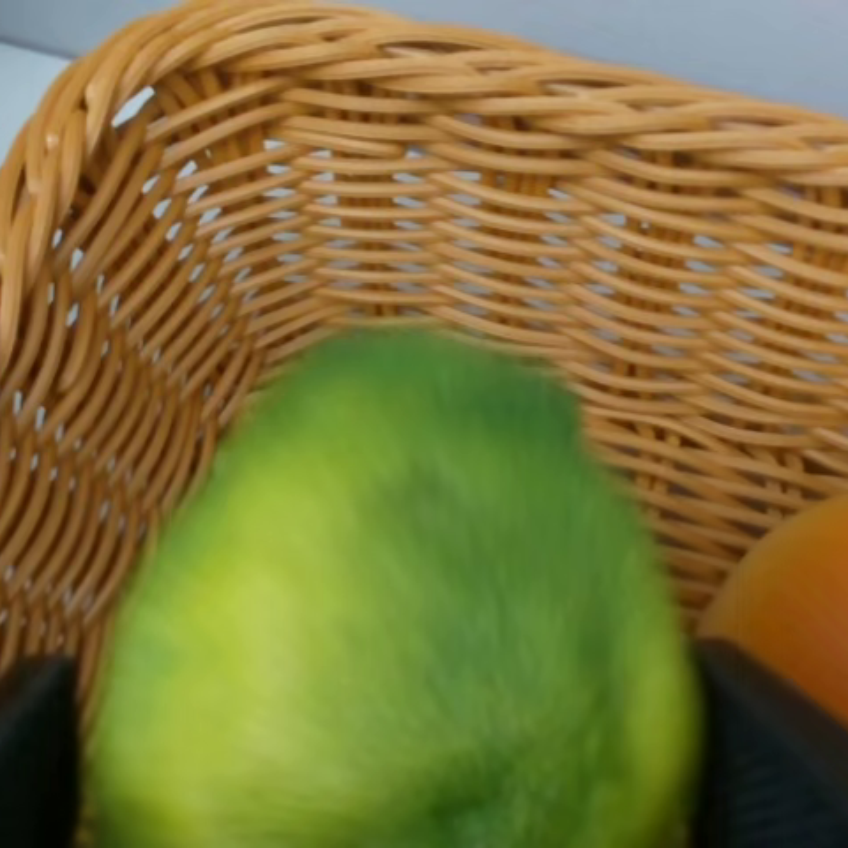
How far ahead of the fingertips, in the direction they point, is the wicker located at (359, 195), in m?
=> Roughly 0.097 metres ahead of the tips.
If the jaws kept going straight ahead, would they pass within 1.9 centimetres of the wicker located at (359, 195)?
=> no
